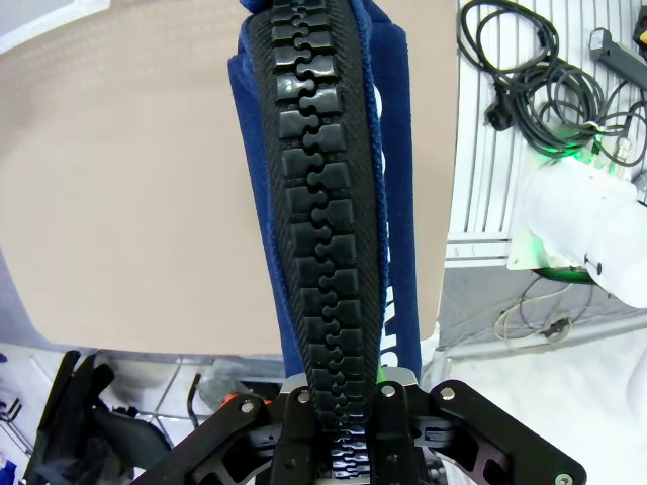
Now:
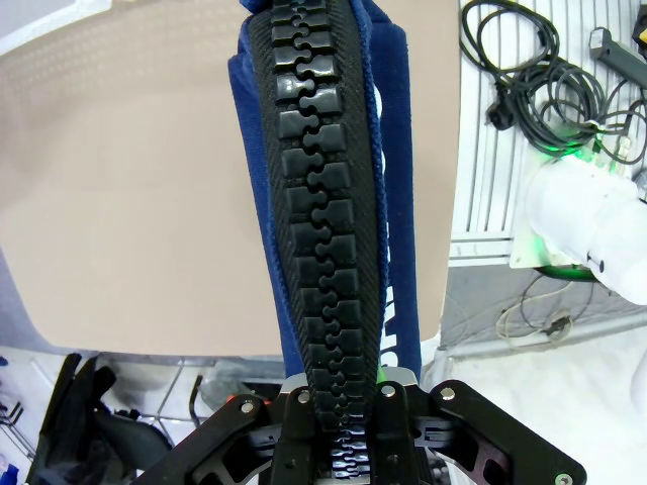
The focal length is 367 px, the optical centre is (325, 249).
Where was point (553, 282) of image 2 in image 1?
[552, 284]
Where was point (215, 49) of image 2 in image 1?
[215, 49]
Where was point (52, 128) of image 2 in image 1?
[50, 127]
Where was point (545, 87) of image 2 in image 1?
[544, 88]
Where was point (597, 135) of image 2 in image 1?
[597, 137]
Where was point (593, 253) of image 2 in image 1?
[591, 255]
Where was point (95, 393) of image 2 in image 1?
[93, 390]
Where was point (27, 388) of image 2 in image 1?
[26, 385]
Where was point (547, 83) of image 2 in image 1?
[546, 84]
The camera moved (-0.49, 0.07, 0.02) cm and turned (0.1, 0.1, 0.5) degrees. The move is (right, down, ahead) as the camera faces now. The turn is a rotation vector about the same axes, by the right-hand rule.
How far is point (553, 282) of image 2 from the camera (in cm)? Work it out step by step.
Same point in image 1: (552, 284)
Lens distortion: too large to triangulate
Estimated depth ≈ 152.2 cm
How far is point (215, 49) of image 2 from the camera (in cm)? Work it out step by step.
Same point in image 1: (215, 49)
Lens distortion: too large to triangulate
Estimated depth ≈ 29.5 cm
